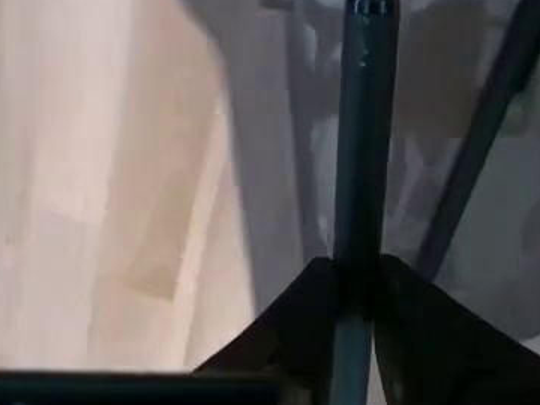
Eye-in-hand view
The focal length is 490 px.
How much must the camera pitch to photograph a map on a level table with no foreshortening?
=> 27°.
